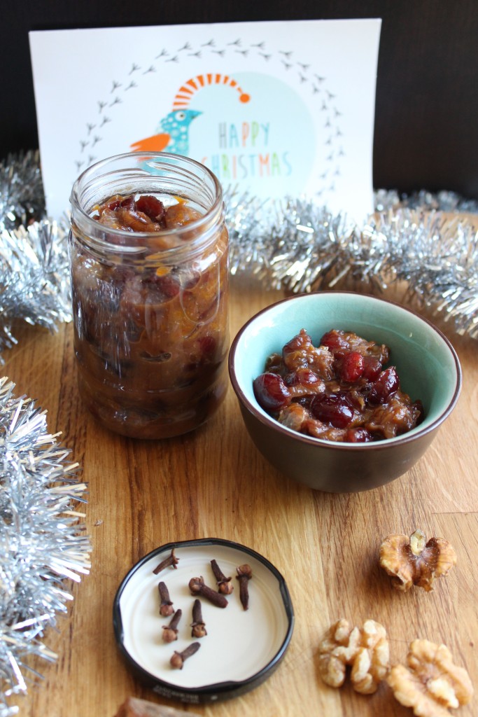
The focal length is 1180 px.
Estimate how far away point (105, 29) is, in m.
0.596
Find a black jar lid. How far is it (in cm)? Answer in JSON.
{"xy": [227, 627], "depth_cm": 46.3}
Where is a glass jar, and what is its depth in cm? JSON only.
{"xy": [150, 294], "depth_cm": 48.7}
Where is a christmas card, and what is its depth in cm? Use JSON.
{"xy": [215, 106], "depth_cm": 62.0}
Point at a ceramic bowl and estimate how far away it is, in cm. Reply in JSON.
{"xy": [370, 323], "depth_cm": 53.7}
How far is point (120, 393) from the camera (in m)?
0.517
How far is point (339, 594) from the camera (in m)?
0.478
